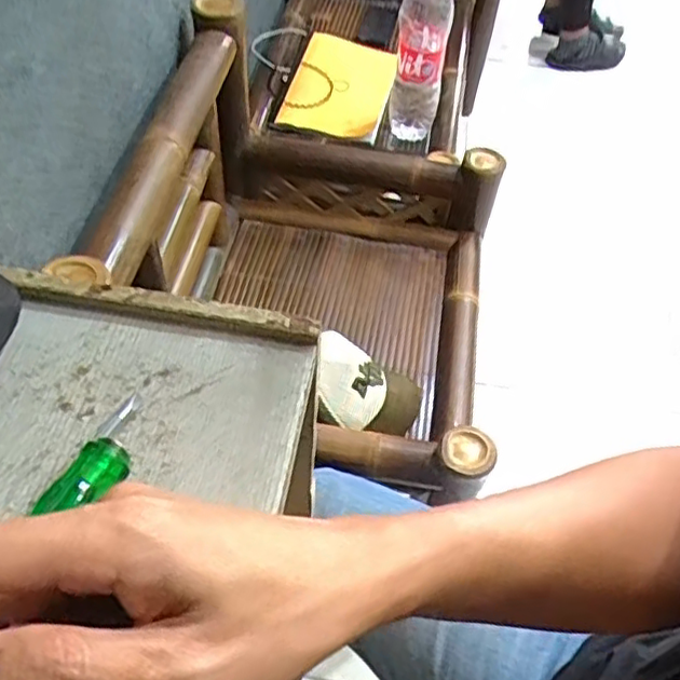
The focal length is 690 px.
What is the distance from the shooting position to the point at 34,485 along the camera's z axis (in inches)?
11.62

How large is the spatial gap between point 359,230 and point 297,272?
0.131 m

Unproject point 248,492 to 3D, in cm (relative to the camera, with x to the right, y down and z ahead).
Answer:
(-4.0, 6.6, 29.8)

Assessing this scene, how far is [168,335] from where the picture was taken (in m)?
0.341

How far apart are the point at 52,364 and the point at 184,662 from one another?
181 millimetres

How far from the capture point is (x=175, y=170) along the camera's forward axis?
761 mm

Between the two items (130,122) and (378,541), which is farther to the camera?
(130,122)

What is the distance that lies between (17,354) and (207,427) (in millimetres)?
101

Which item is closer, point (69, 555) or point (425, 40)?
point (69, 555)

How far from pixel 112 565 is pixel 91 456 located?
9.2cm

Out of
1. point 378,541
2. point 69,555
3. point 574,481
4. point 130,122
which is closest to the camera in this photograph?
point 69,555

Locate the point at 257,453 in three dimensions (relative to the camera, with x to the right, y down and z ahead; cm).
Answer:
(-3.7, 5.1, 30.8)

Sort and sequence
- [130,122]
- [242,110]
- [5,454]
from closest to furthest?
1. [5,454]
2. [130,122]
3. [242,110]

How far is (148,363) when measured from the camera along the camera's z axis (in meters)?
0.333

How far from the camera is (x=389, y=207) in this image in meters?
1.118

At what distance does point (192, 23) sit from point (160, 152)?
242 mm

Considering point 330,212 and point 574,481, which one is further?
point 330,212

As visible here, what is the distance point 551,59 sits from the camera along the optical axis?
5.325ft

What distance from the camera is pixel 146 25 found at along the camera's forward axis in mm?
789

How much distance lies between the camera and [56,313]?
13.53 inches

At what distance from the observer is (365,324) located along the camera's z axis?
1.030 meters

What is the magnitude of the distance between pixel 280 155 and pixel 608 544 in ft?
2.839

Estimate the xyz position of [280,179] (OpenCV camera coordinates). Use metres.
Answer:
(-0.096, -0.256, 1.097)
